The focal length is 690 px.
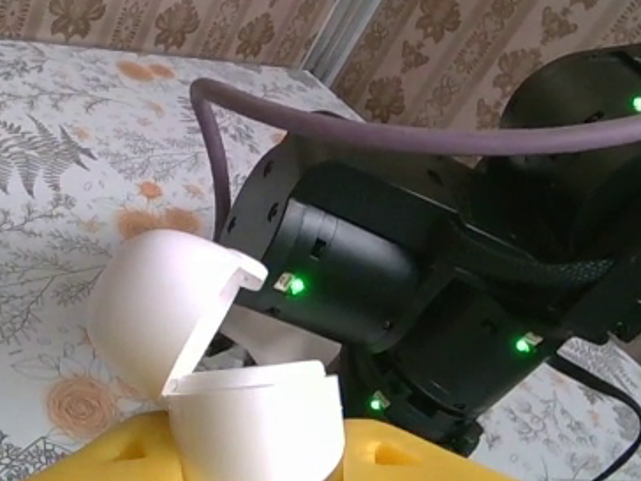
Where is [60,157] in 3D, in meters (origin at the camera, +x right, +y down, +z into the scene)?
(-0.204, -0.065, 0.520)

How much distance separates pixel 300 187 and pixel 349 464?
13.8 cm

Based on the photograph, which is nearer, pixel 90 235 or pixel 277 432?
pixel 277 432

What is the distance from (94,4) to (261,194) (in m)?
0.57

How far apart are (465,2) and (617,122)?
30.28 inches

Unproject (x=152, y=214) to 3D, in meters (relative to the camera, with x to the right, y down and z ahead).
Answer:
(-0.132, -0.021, 0.525)

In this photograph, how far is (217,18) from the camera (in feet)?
2.77

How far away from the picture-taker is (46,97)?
0.57 m

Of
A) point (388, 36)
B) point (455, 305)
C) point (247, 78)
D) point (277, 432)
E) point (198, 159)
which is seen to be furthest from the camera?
point (388, 36)

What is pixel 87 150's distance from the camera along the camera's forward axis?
545 millimetres

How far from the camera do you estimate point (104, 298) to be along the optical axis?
0.258ft

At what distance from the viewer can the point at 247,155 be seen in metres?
0.69

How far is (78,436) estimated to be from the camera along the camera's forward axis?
1.136 feet

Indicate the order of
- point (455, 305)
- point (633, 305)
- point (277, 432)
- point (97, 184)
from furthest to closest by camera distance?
point (97, 184), point (455, 305), point (633, 305), point (277, 432)

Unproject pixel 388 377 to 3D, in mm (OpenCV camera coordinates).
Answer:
(25, 52, 268)

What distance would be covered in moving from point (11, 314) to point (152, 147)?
25.8 centimetres

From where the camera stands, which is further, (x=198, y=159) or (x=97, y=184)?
(x=198, y=159)

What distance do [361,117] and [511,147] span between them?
0.85 m

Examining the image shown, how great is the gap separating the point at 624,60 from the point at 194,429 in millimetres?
220

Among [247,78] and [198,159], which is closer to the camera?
[198,159]

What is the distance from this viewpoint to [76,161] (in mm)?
527

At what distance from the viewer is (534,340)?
9.56 inches

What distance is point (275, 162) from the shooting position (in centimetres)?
23.2
